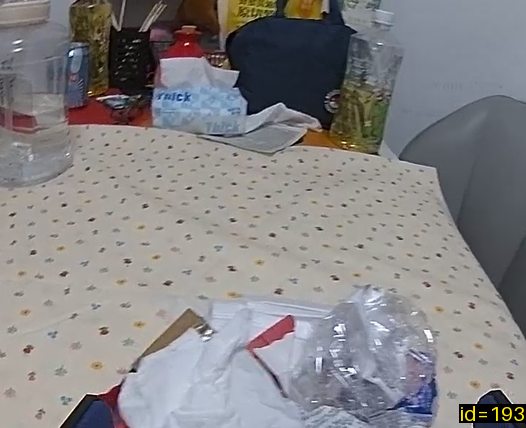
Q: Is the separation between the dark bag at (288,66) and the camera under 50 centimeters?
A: No
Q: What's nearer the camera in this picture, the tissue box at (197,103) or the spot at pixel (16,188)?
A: Of the spot at pixel (16,188) and the tissue box at (197,103), the one nearer the lens is the spot at pixel (16,188).
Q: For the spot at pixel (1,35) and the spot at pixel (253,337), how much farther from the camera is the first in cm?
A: From the camera, the spot at pixel (1,35) is more distant than the spot at pixel (253,337) by 13.1 centimeters.
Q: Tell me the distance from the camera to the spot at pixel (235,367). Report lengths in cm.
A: The spot at pixel (235,367) has a depth from the camera of 19.9 centimeters.
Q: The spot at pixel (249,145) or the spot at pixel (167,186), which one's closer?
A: Of the spot at pixel (167,186) and the spot at pixel (249,145), the camera is closer to the spot at pixel (167,186).
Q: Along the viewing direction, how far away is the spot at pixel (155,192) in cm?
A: The spot at pixel (155,192) appears at a camera distance of 48.5 centimeters.
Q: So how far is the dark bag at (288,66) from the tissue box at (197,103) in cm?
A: Straight-line distance, the dark bag at (288,66) to the tissue box at (197,103): 18.2 centimeters.
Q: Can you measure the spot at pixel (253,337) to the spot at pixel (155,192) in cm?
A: The spot at pixel (155,192) lies at a distance from the spot at pixel (253,337) of about 26.6 centimeters.
